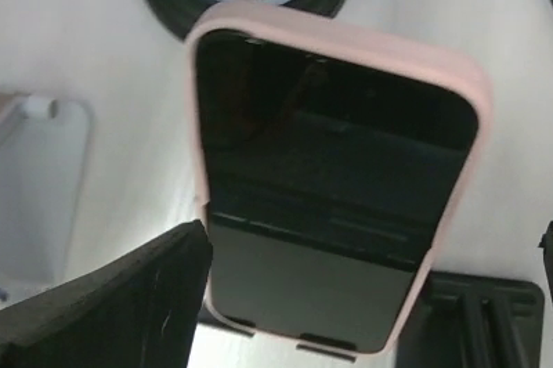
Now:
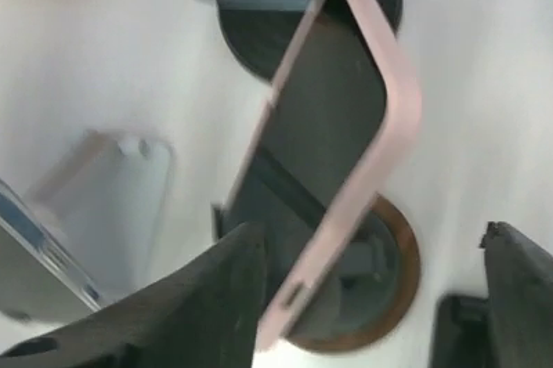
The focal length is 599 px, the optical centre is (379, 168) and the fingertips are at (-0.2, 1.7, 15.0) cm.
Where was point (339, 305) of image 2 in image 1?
[296, 294]
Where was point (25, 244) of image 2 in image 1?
out of view
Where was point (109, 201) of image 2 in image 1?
[13, 173]
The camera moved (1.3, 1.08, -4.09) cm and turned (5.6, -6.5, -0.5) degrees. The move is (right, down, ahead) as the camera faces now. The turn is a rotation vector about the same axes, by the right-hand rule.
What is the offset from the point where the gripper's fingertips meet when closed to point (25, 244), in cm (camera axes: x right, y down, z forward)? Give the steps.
Match in image 1: out of view, so can't triangulate
Depth ≈ 21.7 cm
Right of the camera ≈ -13.0 cm
Down from the camera ≈ 2.8 cm
From the fingertips = (right, down, depth) − fingertips = (-13.0, 2.8, 21.7) − (-0.2, 1.7, 15.0) = (-12.8, 1.1, 6.7) cm
If I closed now, would that point be between the fingertips? no
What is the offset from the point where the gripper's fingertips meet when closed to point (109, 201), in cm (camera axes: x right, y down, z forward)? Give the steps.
Match in image 1: (13, 173)
Lens distortion: small
With the camera's turn undone = (13, 173) rotated by (-5.6, 6.5, 0.5) degrees = (99, 227)
Parallax in y = 227 − 201 = 26 px
Pixels from centre = 227 − 168 = 59 px
Depth = (focal length × move down − pixels from centre × move ahead) / parallax = (599 × 1.08 − 59 × (-4.09)) / 26 = (646.92 − (-241.31)) / 26 = 888.23 / 26 = 34.2 cm
Right of the camera = (x − centre x) × depth / focal length = (109 − 379) × 34.2 / 599 = -15.4 cm
Down from the camera = (y − centre y) × depth / focal length = (201 − 168) × 34.2 / 599 = 1.9 cm
From the fingertips = (right, down, depth) − fingertips = (-15.4, 1.9, 34.2) − (-0.2, 1.7, 15.0) = (-15.2, 0.2, 19.2) cm
If I closed now, would that point be between the fingertips? no
